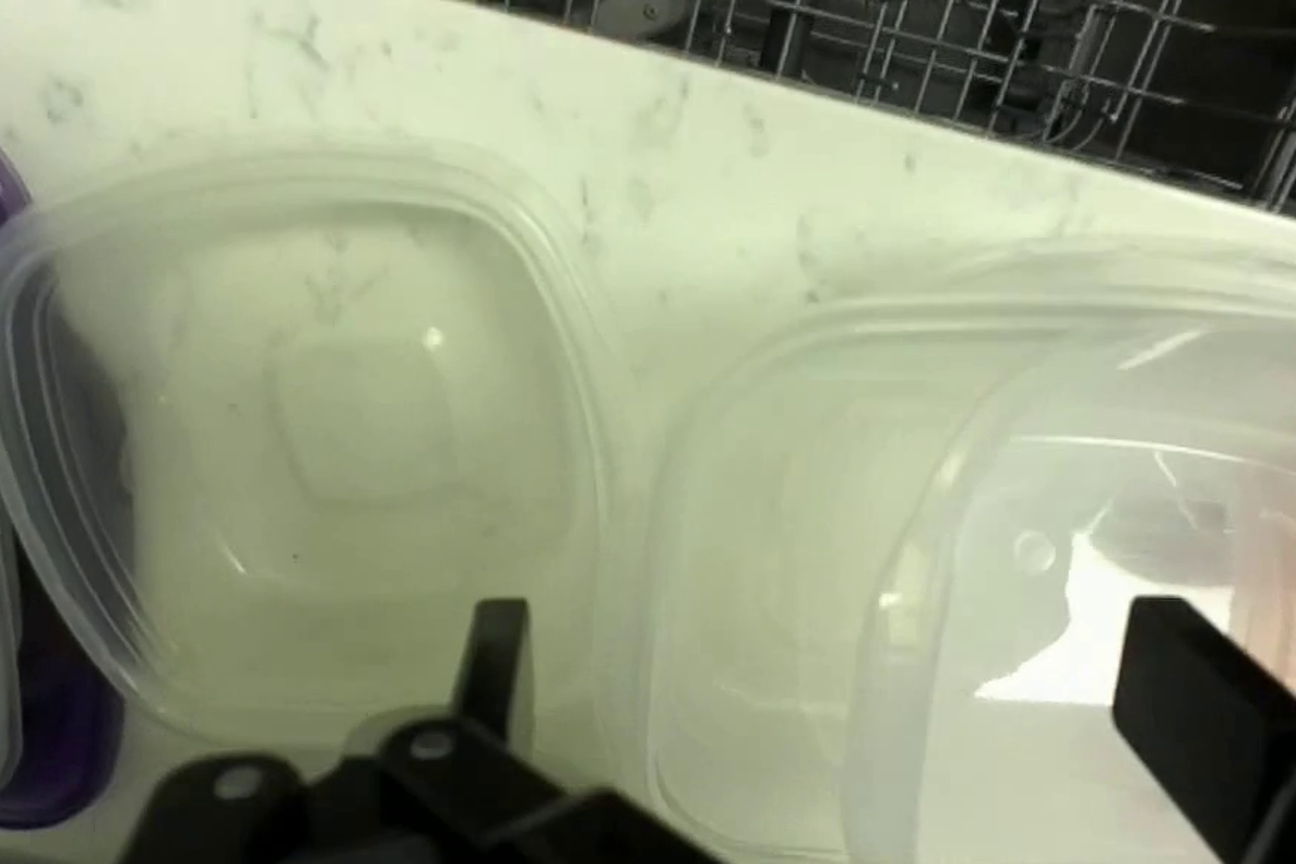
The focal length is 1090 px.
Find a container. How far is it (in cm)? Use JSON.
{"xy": [284, 336], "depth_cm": 33.0}
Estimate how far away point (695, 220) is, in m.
0.304
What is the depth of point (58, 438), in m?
0.305
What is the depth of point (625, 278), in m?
0.313
